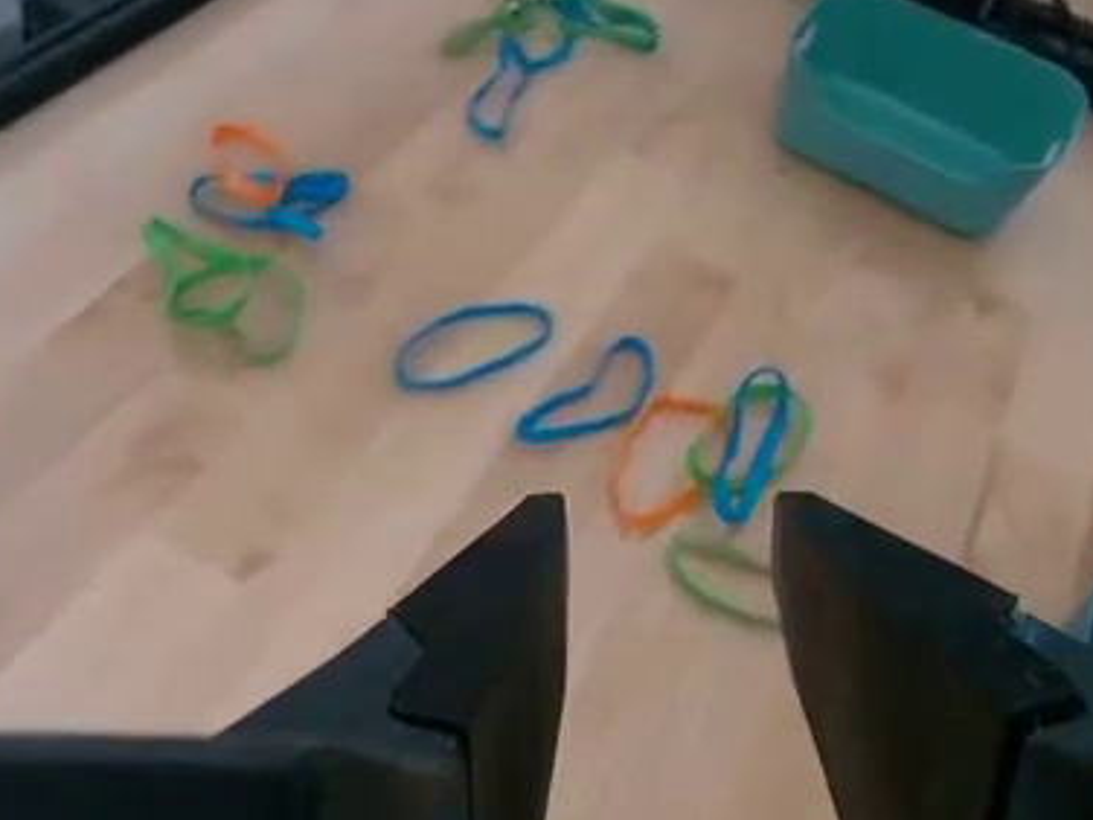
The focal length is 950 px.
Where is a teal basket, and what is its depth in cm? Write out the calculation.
Location: (925, 111)
Opposite edges: (793, 45), (1046, 169)
Size in the image = √((1046 − 793)² + (169 − 45)²) = 282 px
True size ≈ 15.8 cm
Depth = focal length × true size / size in the image = 950 × 15.8 / 282 = 53.2 cm
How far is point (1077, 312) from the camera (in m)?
0.49
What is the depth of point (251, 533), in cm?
35.3
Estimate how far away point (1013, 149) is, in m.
0.55
